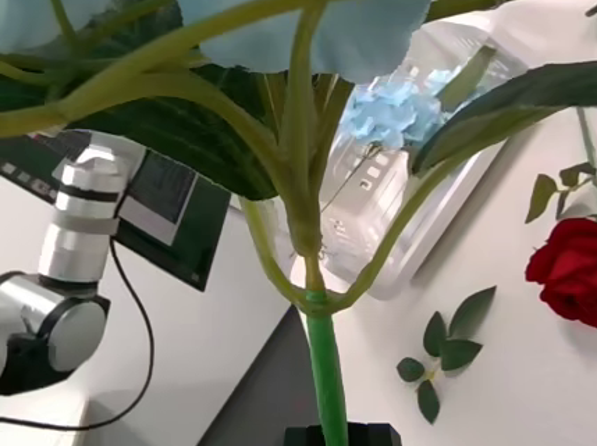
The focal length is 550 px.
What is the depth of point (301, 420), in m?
2.343
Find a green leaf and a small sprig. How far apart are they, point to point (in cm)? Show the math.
Green leaf: at (469, 314), depth ≈ 60.4 cm
Small sprig: at (451, 349), depth ≈ 59.8 cm
Offset across the image ≈ 4.2 cm
Depth offset = 60.4 − 59.8 = 0.6 cm
Distance = √(offset across the image² + depth offset²) = √(4.2² + 0.6²) = 4.2 cm
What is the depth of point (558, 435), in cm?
44.7
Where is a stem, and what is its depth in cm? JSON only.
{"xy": [585, 129], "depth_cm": 58.8}
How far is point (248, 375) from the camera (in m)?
3.028
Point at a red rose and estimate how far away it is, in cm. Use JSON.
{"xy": [587, 271], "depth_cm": 42.6}
